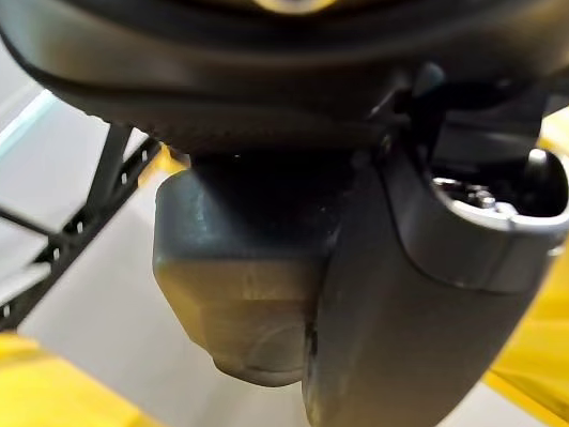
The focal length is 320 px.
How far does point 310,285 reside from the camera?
0.276ft

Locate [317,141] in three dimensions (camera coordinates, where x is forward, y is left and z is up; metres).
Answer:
(0.068, -0.007, 0.015)

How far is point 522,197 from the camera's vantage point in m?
0.06

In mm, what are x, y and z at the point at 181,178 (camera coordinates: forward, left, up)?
(87, 27, 9)

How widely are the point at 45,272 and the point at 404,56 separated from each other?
2.363ft

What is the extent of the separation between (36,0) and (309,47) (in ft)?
0.13

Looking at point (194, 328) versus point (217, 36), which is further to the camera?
point (194, 328)

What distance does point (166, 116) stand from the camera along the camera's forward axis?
2.43 inches

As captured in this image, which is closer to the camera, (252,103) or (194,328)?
(252,103)

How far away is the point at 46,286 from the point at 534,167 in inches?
29.07

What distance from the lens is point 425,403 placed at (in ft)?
0.27

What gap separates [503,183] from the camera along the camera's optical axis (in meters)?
0.06

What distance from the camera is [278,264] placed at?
0.262 ft

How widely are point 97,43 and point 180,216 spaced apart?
4.2 centimetres

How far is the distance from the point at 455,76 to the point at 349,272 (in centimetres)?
4.4

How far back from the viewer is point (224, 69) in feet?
0.17

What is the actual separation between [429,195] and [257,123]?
0.112ft

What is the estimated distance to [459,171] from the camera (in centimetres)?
6.2

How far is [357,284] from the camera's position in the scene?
0.07m

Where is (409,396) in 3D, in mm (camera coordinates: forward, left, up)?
(80, -31, -46)

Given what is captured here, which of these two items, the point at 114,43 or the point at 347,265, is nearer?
the point at 114,43
